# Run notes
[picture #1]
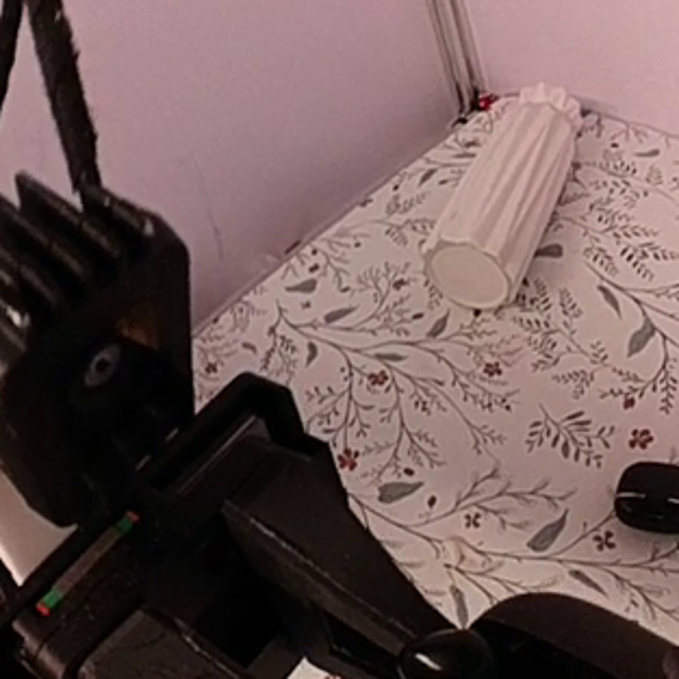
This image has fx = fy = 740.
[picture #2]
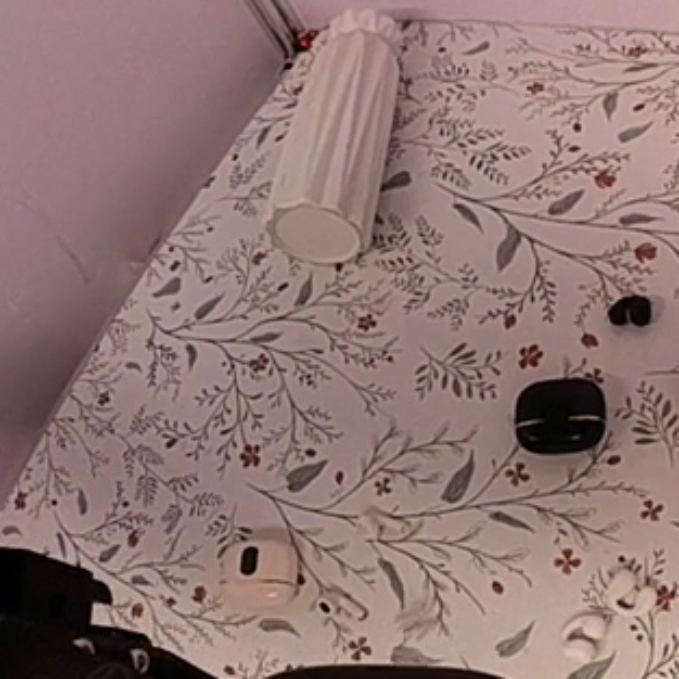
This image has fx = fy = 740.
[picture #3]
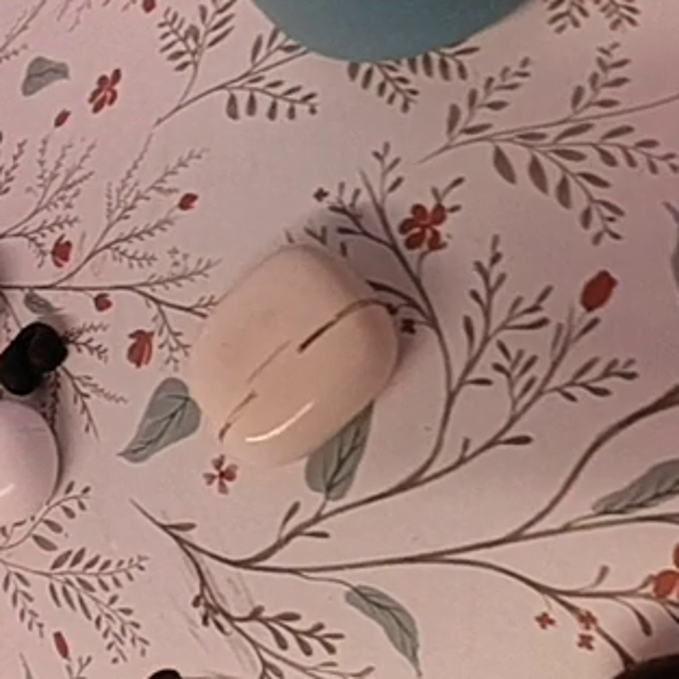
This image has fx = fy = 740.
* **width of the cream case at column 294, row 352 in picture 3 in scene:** 0.052m
